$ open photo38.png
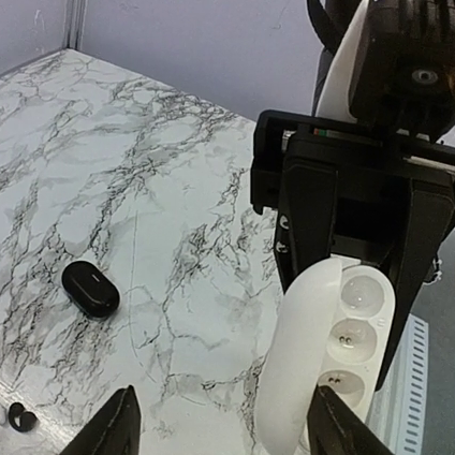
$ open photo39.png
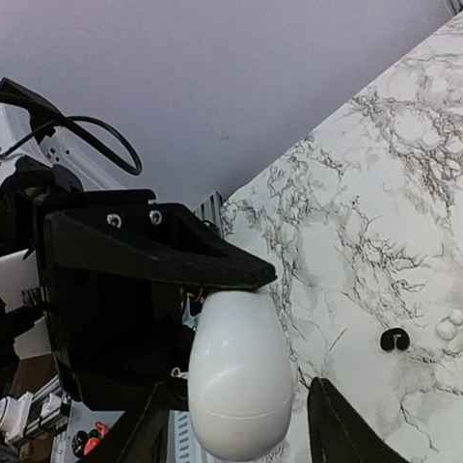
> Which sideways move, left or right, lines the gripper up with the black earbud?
right
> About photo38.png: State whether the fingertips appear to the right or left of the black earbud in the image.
right
